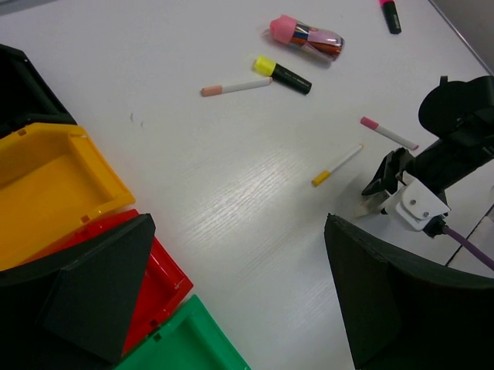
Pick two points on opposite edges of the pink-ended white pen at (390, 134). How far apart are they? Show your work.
True size ≈ 12.5 cm
Edges: (360, 118), (417, 149)
Size in the image = √((417 − 360)² + (149 − 118)²) = 65 px
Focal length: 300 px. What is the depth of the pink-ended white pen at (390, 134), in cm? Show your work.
Distance = focal length × true size ÷ size in the image = 300 × 12.5 ÷ 65 = 57.7 cm
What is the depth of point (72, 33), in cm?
43.9
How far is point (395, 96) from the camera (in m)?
0.592
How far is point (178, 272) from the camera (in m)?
0.357
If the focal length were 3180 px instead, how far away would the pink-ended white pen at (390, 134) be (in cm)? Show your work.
Distance = focal length × true size ÷ size in the image = 3180 × 12.5 ÷ 65 = 611.5 cm
